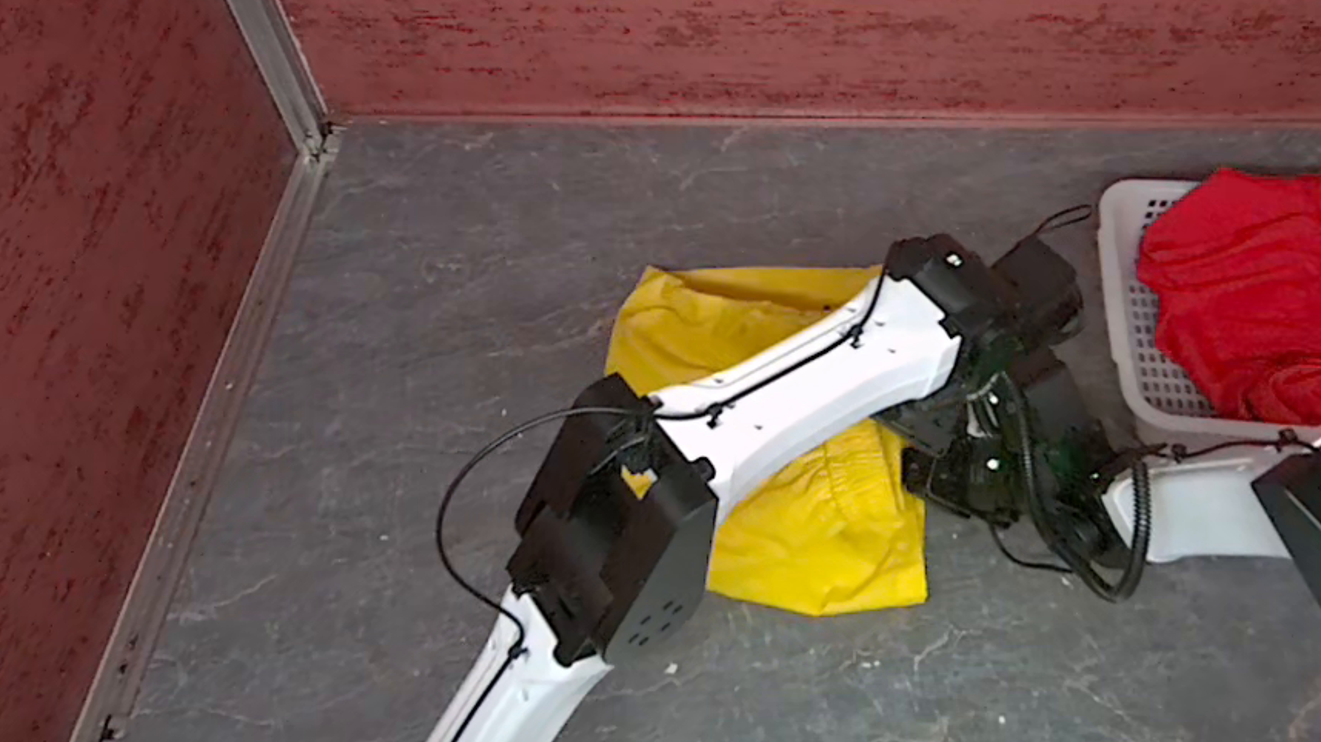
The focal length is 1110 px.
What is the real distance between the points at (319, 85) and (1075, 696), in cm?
98.6
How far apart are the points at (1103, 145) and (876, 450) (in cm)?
51.7
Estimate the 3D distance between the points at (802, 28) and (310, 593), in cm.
69.9
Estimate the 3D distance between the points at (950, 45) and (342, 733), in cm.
84.2
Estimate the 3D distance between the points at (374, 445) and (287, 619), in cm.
15.8
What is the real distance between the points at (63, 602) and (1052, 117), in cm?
104.3
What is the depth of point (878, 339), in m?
0.622
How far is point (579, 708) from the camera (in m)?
0.845
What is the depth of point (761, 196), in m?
1.176
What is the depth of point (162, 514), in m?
0.991
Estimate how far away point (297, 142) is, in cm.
126.1
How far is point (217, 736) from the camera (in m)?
0.827
